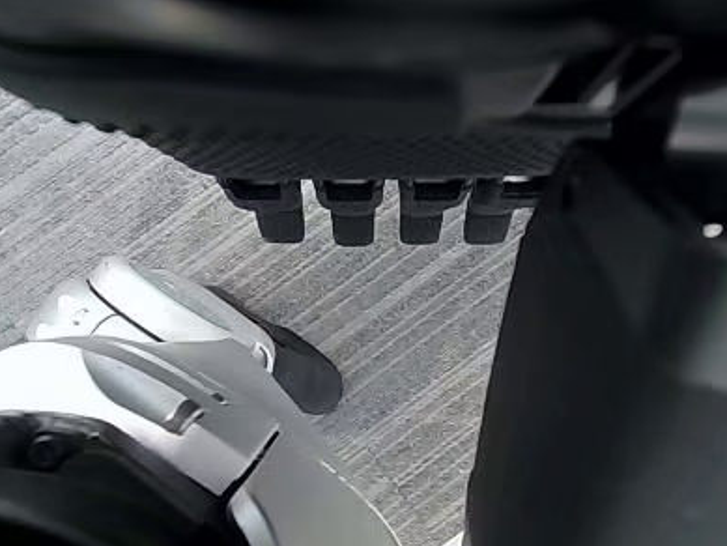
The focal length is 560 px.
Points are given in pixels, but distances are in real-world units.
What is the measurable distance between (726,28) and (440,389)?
0.586m

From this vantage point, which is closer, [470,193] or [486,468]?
[486,468]

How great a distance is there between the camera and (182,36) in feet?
0.162

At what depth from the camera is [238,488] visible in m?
0.087

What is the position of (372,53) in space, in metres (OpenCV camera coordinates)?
(0.001, -0.018, 0.048)

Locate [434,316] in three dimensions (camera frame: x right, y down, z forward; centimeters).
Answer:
(8.0, 4.9, 60.6)

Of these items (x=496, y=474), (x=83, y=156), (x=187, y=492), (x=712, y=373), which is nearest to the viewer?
(x=712, y=373)

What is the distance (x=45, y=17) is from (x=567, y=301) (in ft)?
0.165

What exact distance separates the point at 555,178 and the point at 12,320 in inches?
26.53

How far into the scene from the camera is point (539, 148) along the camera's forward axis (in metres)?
0.064

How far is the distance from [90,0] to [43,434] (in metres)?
0.066

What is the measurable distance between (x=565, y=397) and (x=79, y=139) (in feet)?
2.126

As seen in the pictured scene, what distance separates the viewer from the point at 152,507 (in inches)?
3.04

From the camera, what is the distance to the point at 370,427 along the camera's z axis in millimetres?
602

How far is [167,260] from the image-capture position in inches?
23.57

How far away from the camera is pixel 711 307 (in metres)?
0.036

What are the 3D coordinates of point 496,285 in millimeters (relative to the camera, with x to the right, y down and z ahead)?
(148, 14, 608)

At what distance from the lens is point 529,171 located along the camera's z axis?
74 mm

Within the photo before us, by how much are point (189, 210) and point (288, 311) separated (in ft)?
0.483

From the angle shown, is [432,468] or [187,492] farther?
[432,468]

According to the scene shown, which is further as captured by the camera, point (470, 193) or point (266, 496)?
point (470, 193)

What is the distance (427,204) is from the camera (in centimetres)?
12.7

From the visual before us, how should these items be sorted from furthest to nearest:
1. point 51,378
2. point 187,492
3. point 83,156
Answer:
1. point 83,156
2. point 51,378
3. point 187,492
